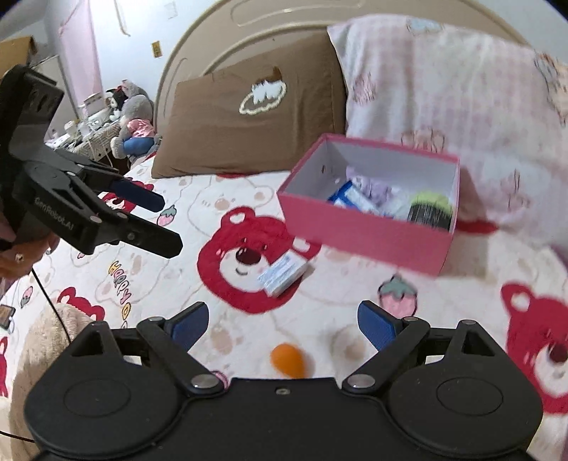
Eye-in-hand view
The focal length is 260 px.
### Which of the surface at <299, 323> and the surface at <141, 398> is at the greater distance from the camera?
the surface at <299, 323>

### Which of the surface at <81, 208> and the surface at <242, 38> is at the greater distance from the camera?
the surface at <242, 38>

### Which of the surface at <200, 213> and the surface at <160, 174> is at the greater distance from the camera?
the surface at <160, 174>

### Find the distance between the surface at <160, 174> and the surface at <141, 398>. Report lengths in m.
0.885 m

### Give me the range from the camera to the surface at <288, 211>. Report lengths in m.
0.451 m

### Say how far the surface at <242, 38> is from the surface at <200, 213>. Report lengths in m.
0.550 m

